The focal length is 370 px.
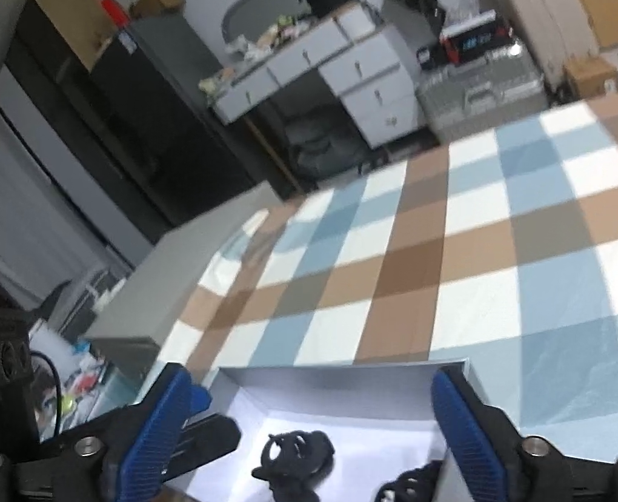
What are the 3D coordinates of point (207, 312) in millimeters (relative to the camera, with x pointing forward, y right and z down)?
(500, -141, 85)

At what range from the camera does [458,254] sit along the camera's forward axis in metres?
0.30

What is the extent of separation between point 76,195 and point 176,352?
302.6 centimetres

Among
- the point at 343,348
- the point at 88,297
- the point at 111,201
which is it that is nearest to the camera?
the point at 343,348

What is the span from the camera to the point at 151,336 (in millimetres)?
459

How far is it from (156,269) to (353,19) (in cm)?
132.0

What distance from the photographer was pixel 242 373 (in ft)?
0.81

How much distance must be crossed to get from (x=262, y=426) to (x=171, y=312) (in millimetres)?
268

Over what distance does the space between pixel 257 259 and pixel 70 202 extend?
10.196 ft

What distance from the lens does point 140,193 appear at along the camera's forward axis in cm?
256.9

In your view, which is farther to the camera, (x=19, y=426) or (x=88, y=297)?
(x=88, y=297)

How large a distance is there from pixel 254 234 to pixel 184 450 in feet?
1.55

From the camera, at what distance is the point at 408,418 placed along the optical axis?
0.20 m

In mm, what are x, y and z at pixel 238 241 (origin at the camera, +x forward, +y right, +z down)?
(584, -111, -15)

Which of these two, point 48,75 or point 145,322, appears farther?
point 48,75

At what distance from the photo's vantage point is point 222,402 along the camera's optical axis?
252 mm

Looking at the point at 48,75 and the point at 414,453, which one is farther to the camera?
the point at 48,75

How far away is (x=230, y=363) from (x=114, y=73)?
2132mm

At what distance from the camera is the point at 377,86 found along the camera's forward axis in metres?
1.52

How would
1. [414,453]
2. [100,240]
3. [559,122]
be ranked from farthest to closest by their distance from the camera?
1. [100,240]
2. [559,122]
3. [414,453]

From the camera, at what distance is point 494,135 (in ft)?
1.35

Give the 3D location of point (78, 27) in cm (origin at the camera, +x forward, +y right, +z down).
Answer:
(184.1, -155.8, -153.8)

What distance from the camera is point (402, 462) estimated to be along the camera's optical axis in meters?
0.19
